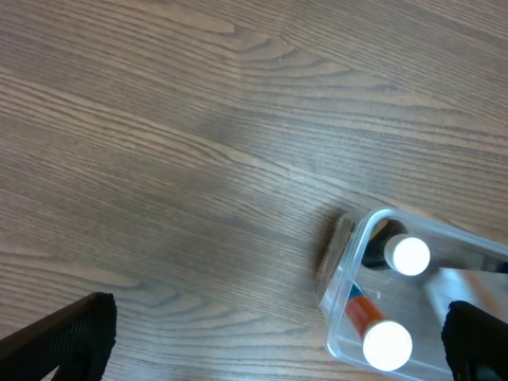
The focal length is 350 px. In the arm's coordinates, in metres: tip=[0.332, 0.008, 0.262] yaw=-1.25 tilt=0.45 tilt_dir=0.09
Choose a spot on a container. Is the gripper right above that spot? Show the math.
Container: pixel (461, 250)
Where the gripper would land: (248, 219)
Gap right in the picture ≈ 0.242 m
Gap up in the picture ≈ -0.034 m
Picture right, in the arm's axes = (cos(yaw), sin(yaw)) = (cos(-1.25), sin(-1.25)) = (0.315, -0.949)
Picture up, in the arm's axes = (-sin(yaw), cos(yaw)) = (0.949, 0.315)
Move = gap right * picture right + gap up * picture up = 0.242 * (0.315, -0.949) + (-0.034) * (0.949, 0.315) = (0.044, -0.240) m
New position = tip + move = (0.332, 0.008) + (0.044, -0.240) = (0.376, -0.232) m
Length of the move = sqrt(0.044^2 + (-0.240)^2) = 0.244 m
Lined up (within 0.02 m)? 0.244 >= 0.02, so no
